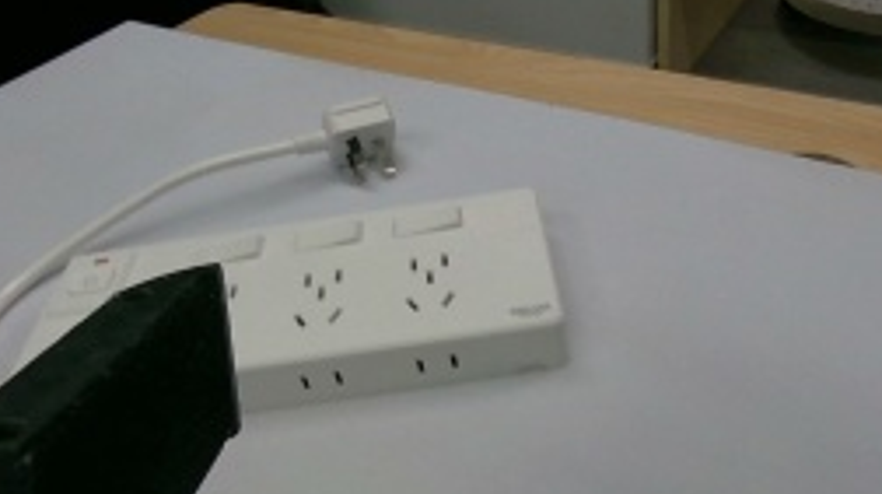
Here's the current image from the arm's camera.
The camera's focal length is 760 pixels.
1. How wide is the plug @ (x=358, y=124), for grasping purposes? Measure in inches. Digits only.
1.4
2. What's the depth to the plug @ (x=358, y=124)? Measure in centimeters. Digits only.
39.1
